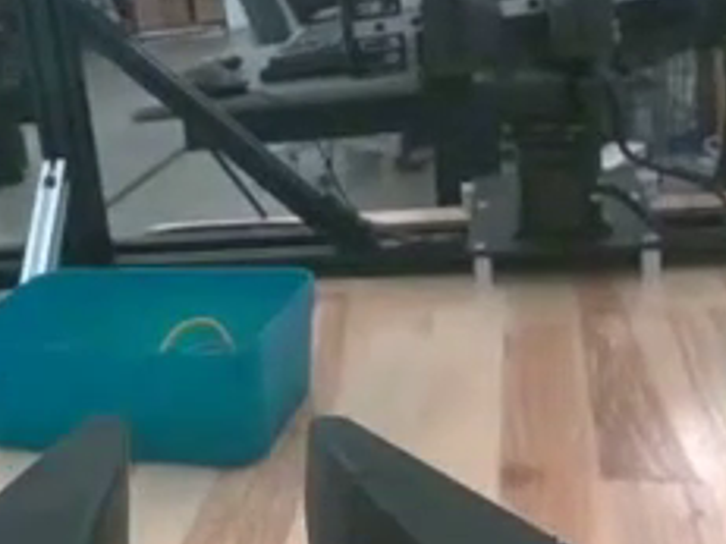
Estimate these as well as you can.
Where along the depth axis is point 457,353, counting from the camera? Use mm. A rough figure will do. Tell me briefly.
Answer: About 637 mm from the camera.
Which has the larger depth value, point 721,202 or point 278,466? Tell me briefly.
Answer: That's point 721,202.
Please tell me the depth of point 598,476 as seen from the camera. Use mm. A rough figure will do. Tell me briefly.
Answer: Point 598,476 sits about 496 mm away.
If you measured from the camera, would point 227,441 or point 473,369 be closer? Tell me briefly.
Answer: The nearer one is point 227,441.
Next, the distance between point 633,460 and point 457,353. Use mm. A rough figure will do. Tell me briefly.
Answer: Looks like 149 mm.
